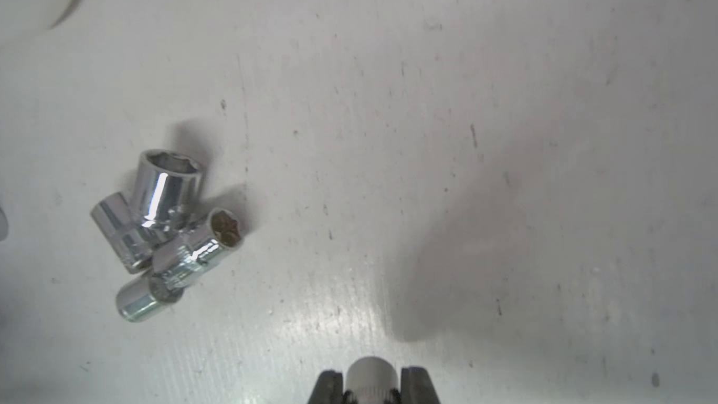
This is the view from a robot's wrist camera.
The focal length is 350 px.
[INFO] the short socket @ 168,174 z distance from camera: 111 mm
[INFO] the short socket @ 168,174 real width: 20 mm
